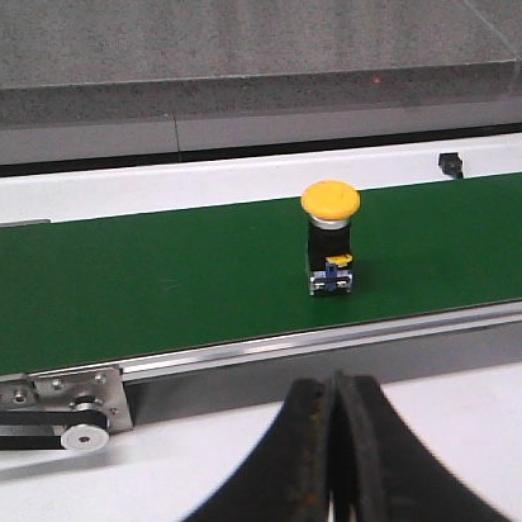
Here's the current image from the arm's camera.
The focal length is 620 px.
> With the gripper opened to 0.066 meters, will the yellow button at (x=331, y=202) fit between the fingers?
Yep.
